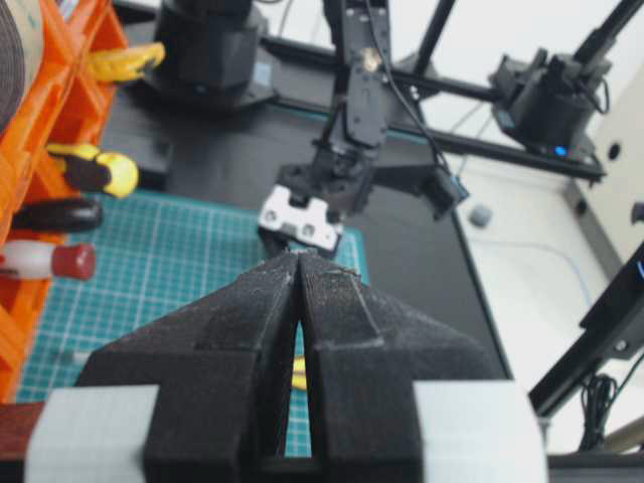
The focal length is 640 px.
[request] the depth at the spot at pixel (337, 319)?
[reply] Roughly 3.6 inches.
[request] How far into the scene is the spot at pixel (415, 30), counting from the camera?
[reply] Roughly 73.8 inches.
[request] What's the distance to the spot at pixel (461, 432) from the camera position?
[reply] Roughly 2.5 inches.
